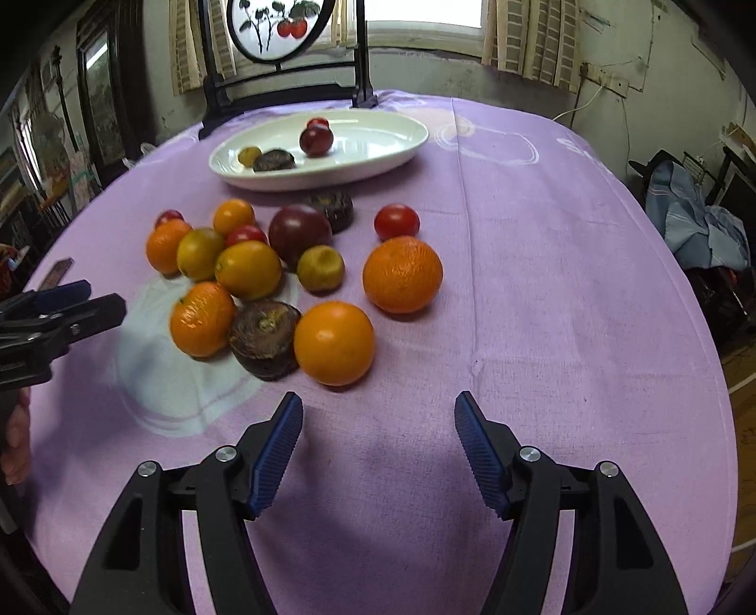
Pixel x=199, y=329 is 1 inch above the table.
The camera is 5 inches above the table.
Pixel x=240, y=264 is 1 inch above the table.
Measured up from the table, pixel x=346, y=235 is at 0 inches.
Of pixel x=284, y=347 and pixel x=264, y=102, pixel x=284, y=347 is lower.
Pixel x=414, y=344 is 0 inches above the table.
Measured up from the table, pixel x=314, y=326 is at 1 inch.
